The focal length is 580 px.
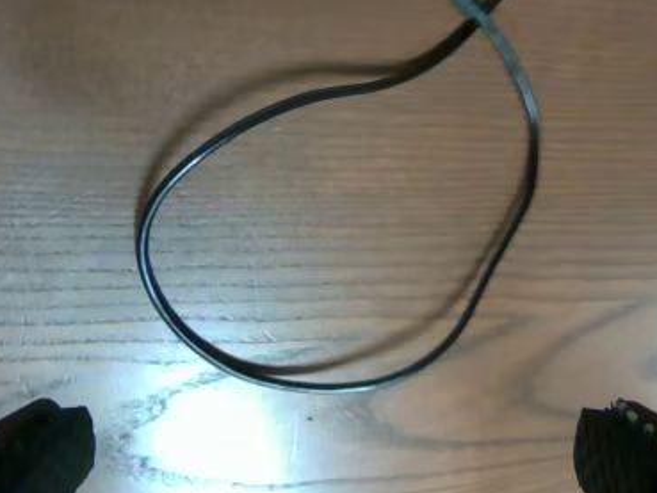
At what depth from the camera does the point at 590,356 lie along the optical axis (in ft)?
1.065

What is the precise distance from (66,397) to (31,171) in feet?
0.301

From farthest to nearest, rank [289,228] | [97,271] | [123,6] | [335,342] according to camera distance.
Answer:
[335,342] > [289,228] > [97,271] > [123,6]

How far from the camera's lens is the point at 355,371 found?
0.905 ft

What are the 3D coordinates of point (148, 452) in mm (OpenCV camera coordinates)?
(-78, 89, 253)

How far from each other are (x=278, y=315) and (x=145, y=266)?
6.1 centimetres

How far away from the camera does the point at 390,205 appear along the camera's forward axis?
258 millimetres

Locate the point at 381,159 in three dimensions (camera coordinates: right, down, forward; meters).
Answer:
(0.023, -0.038, 0.251)

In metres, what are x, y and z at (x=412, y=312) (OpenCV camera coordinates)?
(0.040, 0.031, 0.278)

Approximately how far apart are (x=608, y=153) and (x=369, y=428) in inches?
7.23

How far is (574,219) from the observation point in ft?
0.967

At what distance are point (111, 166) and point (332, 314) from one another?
0.371 feet

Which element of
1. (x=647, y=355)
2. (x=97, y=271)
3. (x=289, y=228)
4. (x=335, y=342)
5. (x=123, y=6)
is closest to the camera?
(x=123, y=6)

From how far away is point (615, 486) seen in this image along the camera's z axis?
9.6 centimetres

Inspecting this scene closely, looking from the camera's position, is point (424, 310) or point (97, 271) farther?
point (424, 310)

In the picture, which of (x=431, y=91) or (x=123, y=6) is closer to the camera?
(x=123, y=6)

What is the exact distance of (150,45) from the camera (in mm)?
209

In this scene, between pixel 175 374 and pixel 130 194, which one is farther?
pixel 175 374

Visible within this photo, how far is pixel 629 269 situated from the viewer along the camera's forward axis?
12.48 inches

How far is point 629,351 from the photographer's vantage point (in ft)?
1.096

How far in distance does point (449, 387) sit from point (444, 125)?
13.3 centimetres

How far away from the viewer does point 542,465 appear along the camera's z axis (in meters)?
0.335

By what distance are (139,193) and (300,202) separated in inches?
2.53
